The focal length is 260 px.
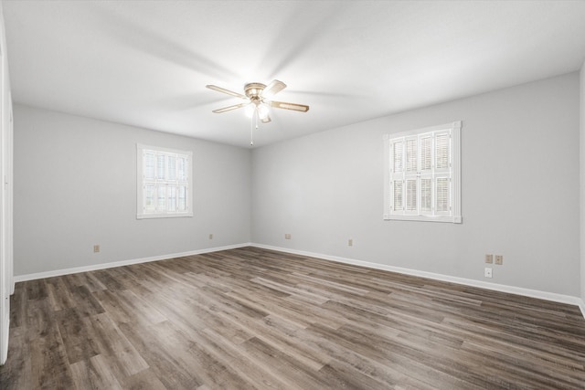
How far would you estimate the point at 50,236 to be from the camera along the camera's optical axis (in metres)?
4.14

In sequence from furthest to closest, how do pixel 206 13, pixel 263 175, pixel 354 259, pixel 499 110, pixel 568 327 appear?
pixel 263 175 → pixel 354 259 → pixel 499 110 → pixel 568 327 → pixel 206 13

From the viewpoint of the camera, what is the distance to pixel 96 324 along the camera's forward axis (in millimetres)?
2516

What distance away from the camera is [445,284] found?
145 inches

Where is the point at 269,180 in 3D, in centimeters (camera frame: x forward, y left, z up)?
(668, 59, 37)

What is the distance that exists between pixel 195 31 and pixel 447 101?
3496 millimetres

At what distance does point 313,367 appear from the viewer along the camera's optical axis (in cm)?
187

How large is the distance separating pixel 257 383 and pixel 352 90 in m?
3.29

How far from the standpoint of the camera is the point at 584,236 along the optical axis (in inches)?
110

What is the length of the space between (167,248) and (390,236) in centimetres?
443

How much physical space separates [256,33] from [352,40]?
0.86 metres

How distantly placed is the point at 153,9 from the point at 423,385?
326 centimetres

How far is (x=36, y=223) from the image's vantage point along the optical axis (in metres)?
4.02

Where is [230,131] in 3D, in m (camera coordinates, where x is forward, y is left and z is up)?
(5.45, 1.28, 1.30)

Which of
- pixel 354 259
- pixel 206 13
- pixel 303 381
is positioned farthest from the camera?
pixel 354 259

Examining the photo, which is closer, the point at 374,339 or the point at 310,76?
the point at 374,339

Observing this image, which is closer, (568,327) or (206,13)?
(206,13)

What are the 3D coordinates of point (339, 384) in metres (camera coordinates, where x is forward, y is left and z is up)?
(1.70, -0.30, -1.22)

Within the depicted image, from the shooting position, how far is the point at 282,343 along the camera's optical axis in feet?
7.16

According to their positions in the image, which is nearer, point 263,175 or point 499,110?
point 499,110

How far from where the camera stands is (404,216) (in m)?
4.29

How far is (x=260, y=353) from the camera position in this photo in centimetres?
205

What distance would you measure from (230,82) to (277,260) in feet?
11.2
